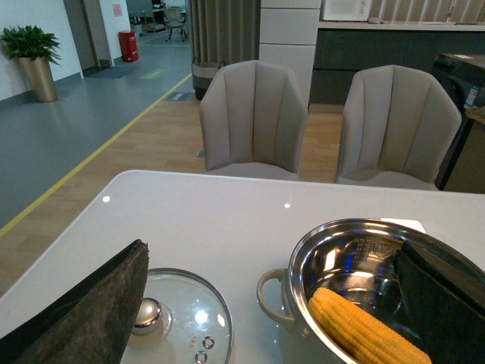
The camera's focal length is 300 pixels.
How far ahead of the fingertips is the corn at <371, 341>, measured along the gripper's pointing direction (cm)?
10.9 cm
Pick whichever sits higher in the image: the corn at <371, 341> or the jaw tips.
the jaw tips
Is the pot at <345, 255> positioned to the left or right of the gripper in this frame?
right
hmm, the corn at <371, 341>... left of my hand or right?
right
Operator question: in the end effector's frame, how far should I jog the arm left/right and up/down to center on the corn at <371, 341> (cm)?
right: 12.4 cm, down: 22.1 cm
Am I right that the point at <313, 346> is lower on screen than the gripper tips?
yes
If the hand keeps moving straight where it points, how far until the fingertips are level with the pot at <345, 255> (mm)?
249 mm
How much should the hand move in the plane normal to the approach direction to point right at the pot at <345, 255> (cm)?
right: 14.1 cm, down: 23.3 cm
